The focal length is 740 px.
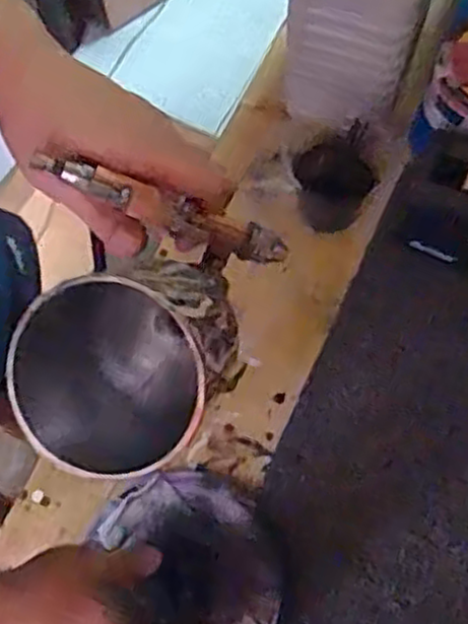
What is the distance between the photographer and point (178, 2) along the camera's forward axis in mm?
1535

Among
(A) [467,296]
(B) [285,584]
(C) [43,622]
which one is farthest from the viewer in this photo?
(A) [467,296]

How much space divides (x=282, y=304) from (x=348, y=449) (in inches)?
5.43

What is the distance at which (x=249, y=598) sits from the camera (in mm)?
575

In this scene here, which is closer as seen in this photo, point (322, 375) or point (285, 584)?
point (285, 584)

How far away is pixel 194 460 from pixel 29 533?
14.2cm

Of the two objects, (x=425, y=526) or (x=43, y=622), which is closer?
(x=43, y=622)

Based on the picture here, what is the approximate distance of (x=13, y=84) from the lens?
1.198ft

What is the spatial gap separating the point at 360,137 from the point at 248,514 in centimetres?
34.0

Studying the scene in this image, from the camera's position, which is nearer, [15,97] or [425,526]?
[15,97]

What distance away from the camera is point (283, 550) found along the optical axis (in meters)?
0.60

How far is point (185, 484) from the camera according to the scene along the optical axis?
61.8 cm

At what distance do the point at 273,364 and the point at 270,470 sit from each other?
90mm

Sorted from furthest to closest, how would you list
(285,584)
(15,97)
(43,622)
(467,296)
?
(467,296), (285,584), (43,622), (15,97)

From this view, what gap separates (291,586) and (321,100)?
1.340ft

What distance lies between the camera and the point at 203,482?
620 mm

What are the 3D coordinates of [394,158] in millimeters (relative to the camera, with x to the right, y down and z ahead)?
(145, -138, 651)

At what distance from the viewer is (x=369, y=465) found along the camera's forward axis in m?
0.62

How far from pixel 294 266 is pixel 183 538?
0.813 ft

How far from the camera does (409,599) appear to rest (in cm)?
57.7

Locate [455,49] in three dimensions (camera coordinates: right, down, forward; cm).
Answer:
(18.6, -22.0, 59.7)

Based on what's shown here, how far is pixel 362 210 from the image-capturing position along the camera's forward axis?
2.173 ft

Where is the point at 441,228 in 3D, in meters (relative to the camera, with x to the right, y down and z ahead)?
(0.179, -0.073, 0.630)
